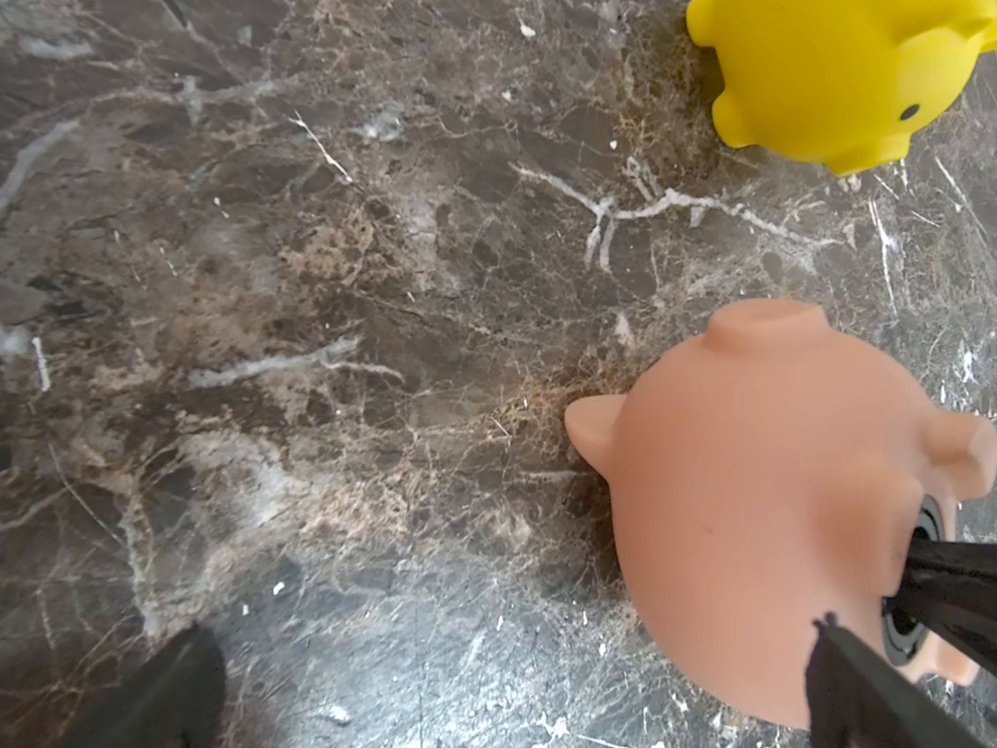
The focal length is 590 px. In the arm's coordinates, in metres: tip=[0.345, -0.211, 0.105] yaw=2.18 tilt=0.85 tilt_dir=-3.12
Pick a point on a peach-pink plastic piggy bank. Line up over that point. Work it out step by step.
Peach-pink plastic piggy bank: at (779, 455)
Going straight down, the gripper lands at: (341, 574)
Error right in the picture ≈ 0.091 m
Error up in the picture ≈ 0.032 m
Picture right, in the arm's axes = (cos(yaw), sin(yaw)) = (cos(2.18), sin(2.18)) = (-0.572, 0.820)
Picture up, in the arm's axes = (-sin(yaw), cos(yaw)) = (-0.820, -0.572)
Move = error right · picture right + error up · picture up = 0.091 · (-0.572, 0.820) + 0.032 · (-0.820, -0.572) = (-0.078, 0.056) m
Goal = tip + move = (0.345, -0.211) + (-0.078, 0.056) = (0.267, -0.155) m
Length of the move = √((-0.078)² + 0.056²) = 0.096 m
Lined up already (within 0.02 m)? 0.096 ≥ 0.02, so no
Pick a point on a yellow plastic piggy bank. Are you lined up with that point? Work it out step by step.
Yellow plastic piggy bank: at (849, 17)
Going straight down, the gripper lands at: (341, 574)
Error right in the picture ≈ 0.168 m
Error up in the picture ≈ 0.192 m
Picture right, in the arm's axes = (cos(yaw), sin(yaw)) = (cos(2.18), sin(2.18)) = (-0.572, 0.820)
Picture up, in the arm's axes = (-sin(yaw), cos(yaw)) = (-0.820, -0.572)
Move = error right · picture right + error up · picture up = 0.168 · (-0.572, 0.820) + 0.192 · (-0.820, -0.572) = (-0.254, 0.028) m
Goal = tip + move = (0.345, -0.211) + (-0.254, 0.028) = (0.091, -0.183) m
Length of the move = √((-0.254)² + 0.028²) = 0.256 m
Lined up (within 0.02 m)? 0.256 ≥ 0.02, so no
